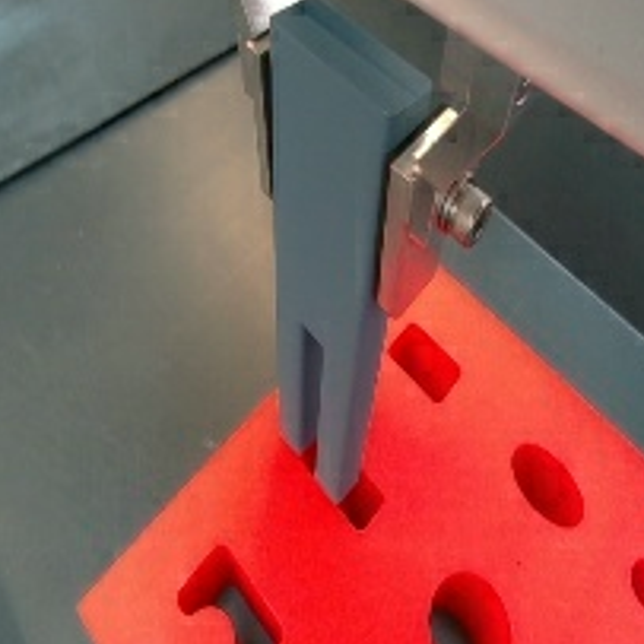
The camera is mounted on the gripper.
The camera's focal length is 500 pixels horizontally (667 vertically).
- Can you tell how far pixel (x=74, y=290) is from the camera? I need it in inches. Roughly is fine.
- The camera sees pixel (x=74, y=290) at a depth of 13 in.
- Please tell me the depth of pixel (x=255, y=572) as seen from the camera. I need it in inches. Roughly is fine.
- The picture puts pixel (x=255, y=572) at a depth of 8 in.
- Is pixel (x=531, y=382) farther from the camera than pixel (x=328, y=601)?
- yes
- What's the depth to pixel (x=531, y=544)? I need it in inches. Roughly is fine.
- The distance between the lens and pixel (x=531, y=544) is 9 in.
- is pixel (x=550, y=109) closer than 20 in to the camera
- yes
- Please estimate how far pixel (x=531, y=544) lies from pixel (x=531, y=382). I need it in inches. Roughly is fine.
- Measured point to point, pixel (x=531, y=544) and pixel (x=531, y=382) are 3 in apart.
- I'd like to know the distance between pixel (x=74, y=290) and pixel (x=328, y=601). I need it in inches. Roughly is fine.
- Pixel (x=74, y=290) and pixel (x=328, y=601) sit about 9 in from each other.
